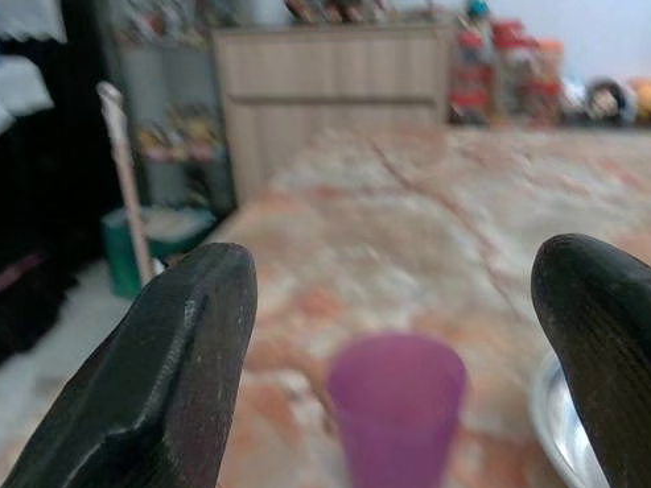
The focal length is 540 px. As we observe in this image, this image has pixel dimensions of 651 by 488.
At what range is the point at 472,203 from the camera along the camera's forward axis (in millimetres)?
674

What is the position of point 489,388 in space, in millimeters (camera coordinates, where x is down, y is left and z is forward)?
(103, -116, 376)

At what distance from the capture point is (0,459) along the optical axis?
358 millimetres

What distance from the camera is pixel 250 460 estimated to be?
0.340 meters

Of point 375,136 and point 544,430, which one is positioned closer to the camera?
point 544,430

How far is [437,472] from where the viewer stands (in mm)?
279

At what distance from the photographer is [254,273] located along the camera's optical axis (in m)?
0.108

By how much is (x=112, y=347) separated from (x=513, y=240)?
1.828ft

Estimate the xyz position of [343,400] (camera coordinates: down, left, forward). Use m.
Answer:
(0.080, -0.010, 0.277)

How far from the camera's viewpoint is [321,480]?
0.323 meters

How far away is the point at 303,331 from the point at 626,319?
1.299ft

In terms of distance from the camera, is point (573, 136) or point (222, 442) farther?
point (573, 136)

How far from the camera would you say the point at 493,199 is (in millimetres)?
679

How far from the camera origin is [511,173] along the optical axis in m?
0.767

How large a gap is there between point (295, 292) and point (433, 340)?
0.767ft

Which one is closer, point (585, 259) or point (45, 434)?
point (45, 434)

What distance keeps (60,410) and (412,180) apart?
73.3 cm

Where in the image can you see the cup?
(395, 433)
